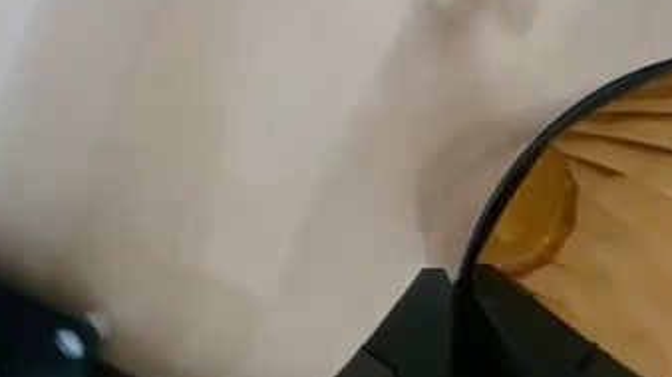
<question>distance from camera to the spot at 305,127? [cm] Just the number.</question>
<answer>27.0</answer>
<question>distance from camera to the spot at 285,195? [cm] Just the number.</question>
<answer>27.5</answer>
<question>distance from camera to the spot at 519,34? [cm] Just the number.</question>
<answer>25.5</answer>
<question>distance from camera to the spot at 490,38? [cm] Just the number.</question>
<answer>25.7</answer>
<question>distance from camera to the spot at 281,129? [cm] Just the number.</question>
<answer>27.1</answer>
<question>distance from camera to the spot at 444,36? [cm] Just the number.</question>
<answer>25.9</answer>
